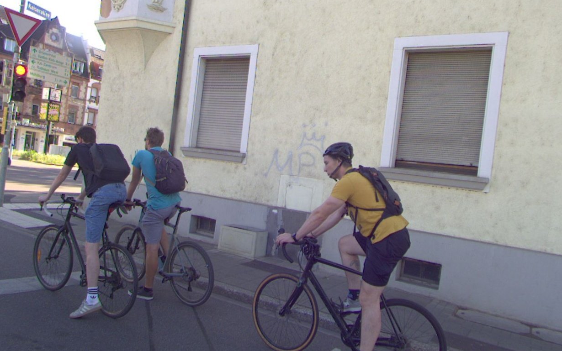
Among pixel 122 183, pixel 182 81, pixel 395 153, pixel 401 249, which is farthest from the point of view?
pixel 182 81

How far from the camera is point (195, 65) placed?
28.9 feet

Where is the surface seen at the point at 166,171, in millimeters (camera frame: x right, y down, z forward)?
(-1274, -42, 4955)

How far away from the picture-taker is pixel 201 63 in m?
8.85

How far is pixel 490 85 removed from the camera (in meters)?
6.17

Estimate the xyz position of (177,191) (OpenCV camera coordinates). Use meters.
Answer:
(-1.14, 0.17, 4.95)

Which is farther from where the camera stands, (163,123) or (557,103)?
(163,123)

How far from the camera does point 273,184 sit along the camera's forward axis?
308 inches

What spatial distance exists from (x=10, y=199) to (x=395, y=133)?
982 centimetres

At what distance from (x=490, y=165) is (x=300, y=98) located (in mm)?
3123

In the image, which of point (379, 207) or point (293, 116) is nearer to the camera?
point (379, 207)

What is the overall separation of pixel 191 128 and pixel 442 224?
16.3 ft

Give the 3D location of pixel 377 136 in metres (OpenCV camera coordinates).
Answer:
(1.47, -0.57, 6.93)

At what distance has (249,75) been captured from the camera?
8.18 meters

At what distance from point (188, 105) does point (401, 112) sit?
4.19 m

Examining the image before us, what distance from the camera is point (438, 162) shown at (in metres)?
6.64

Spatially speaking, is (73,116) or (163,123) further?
(73,116)

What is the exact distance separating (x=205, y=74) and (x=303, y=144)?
272 centimetres

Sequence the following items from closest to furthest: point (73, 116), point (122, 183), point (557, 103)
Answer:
point (122, 183), point (557, 103), point (73, 116)

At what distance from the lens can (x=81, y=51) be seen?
221 feet

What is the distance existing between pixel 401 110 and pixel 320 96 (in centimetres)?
135

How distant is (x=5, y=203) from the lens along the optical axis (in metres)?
10.7

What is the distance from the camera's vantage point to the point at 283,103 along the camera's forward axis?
7.78 metres
